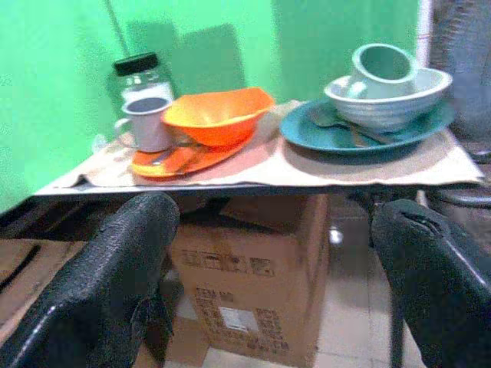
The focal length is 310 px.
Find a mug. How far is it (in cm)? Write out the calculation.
Position in the image: (152, 136)
Edge pixels: (140, 98), (145, 151)
Span in the image = √((145 - 140)² + (151 - 98)²) = 53 px
True span ≈ 9.6 cm
Distance from the camera = focal length · true span / span in the image = 310 · 9.6 / 53 = 56.2 cm
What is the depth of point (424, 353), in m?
0.07
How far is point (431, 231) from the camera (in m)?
0.07
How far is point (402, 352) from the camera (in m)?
0.58
